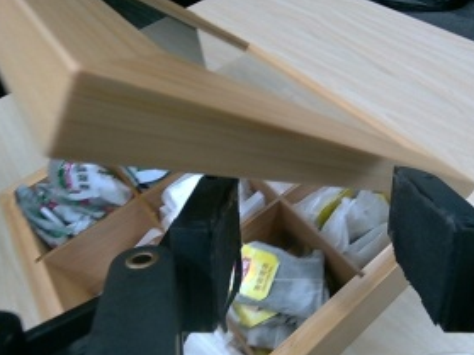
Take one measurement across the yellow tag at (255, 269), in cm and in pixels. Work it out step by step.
Physical size ≈ 2.9 cm
Endpoints: (247, 296), (262, 250)
Apparent size = √((262 − 247)² + (296 − 250)²) = 48 px
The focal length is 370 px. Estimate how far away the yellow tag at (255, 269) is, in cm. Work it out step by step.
Distance from the camera = focal length × physical size / apparent size = 370 × 2.9 / 48 = 22.4 cm
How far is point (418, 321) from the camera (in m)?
0.25
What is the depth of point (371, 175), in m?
0.12
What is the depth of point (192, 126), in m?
0.07
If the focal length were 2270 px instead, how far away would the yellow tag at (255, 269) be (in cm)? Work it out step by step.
Distance from the camera = focal length × physical size / apparent size = 2270 × 2.9 / 48 = 137.1 cm
